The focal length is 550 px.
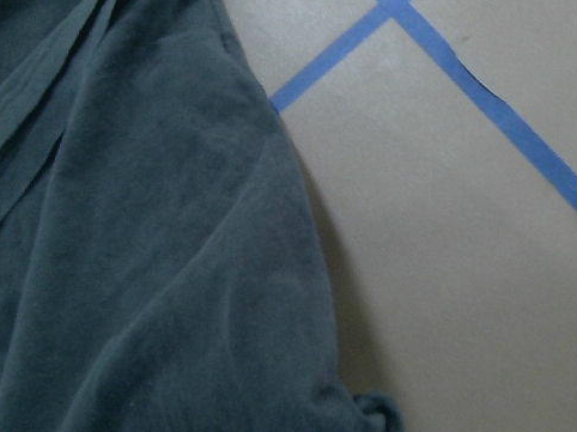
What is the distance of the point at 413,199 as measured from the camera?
0.235 metres

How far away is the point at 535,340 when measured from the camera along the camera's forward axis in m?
0.207

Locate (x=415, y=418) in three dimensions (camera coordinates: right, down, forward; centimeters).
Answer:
(5.1, 8.1, 21.5)

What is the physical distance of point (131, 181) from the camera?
0.874 ft

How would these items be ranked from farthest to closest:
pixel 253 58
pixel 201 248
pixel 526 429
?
pixel 253 58
pixel 201 248
pixel 526 429

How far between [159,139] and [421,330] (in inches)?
5.87

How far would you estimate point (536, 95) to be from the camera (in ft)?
0.738

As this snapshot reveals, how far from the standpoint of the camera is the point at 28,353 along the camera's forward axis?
0.809 ft

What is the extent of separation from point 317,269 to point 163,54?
0.139 metres

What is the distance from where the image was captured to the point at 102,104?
27.6cm

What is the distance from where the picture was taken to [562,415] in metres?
0.198

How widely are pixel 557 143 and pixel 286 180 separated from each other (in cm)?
11.2

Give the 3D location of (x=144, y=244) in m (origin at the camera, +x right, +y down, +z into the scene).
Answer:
(-0.065, 0.013, 0.254)

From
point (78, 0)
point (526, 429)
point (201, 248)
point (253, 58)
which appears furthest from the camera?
point (78, 0)

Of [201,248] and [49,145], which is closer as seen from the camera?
[201,248]

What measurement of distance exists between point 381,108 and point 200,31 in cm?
10.0

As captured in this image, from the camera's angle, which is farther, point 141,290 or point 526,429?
point 141,290

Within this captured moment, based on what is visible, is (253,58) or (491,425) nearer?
(491,425)

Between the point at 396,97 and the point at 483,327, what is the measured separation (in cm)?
10.7

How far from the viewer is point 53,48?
30.4 centimetres

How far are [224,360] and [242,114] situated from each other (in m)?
0.115

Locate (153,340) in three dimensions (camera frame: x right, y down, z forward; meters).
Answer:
(-0.053, 0.049, 0.219)

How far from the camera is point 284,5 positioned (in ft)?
0.916
